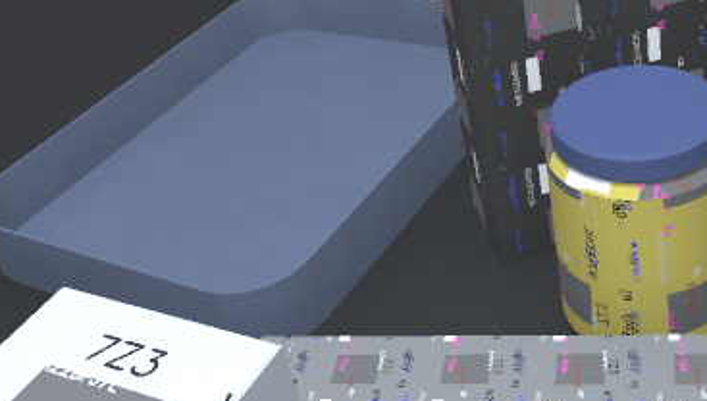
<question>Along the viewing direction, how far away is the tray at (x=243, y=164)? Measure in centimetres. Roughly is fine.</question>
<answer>Approximately 71 cm</answer>
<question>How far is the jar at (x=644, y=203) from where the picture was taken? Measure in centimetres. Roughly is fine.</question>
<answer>Approximately 44 cm</answer>
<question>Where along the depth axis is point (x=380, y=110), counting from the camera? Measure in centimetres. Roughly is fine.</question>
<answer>Approximately 73 cm</answer>
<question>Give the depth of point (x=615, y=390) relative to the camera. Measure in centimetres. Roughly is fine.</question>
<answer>Approximately 46 cm</answer>
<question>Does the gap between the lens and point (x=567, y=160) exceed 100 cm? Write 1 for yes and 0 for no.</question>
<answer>0</answer>
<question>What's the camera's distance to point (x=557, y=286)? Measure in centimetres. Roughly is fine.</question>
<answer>Approximately 56 cm</answer>
